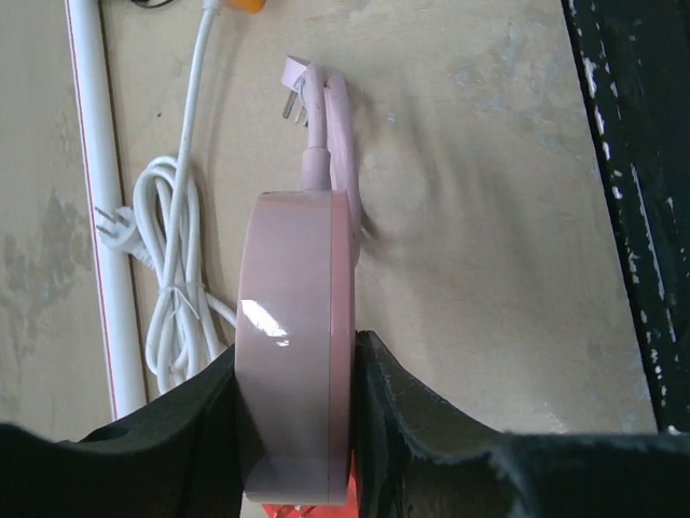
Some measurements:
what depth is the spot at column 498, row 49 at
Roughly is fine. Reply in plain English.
The spot at column 498, row 49 sits about 24 cm away.
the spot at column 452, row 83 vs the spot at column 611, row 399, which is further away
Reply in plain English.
the spot at column 452, row 83
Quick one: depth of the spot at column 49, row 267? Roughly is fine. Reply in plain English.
It's about 43 cm away.
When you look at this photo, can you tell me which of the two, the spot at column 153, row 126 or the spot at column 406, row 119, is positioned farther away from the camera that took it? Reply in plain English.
I'd go with the spot at column 153, row 126.
